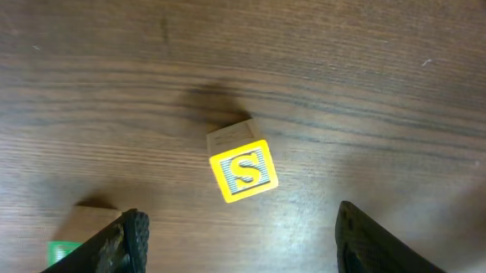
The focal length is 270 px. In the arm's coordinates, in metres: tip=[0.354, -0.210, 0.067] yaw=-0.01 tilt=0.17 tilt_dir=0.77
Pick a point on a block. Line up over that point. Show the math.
Block: pixel (238, 147)
Where the gripper would land: (219, 164)
Offset right in the image ≈ 0.009 m
Offset up in the image ≈ 0.009 m
Image right, in the arm's axes = (cos(yaw), sin(yaw)) = (cos(-0.01), sin(-0.01)) = (1.000, -0.010)
Image up, in the arm's axes = (-sin(yaw), cos(yaw)) = (0.010, 1.000)
Move = offset right * image right + offset up * image up = 0.009 * (1.000, -0.010) + 0.009 * (0.010, 1.000) = (0.009, 0.009) m
Goal = tip + move = (0.354, -0.210) + (0.009, 0.009) = (0.363, -0.201) m
Length of the move = sqrt(0.009^2 + 0.009^2) = 0.013 m
Lined up before moving (within 0.02 m)? 0.013 < 0.02, so yes
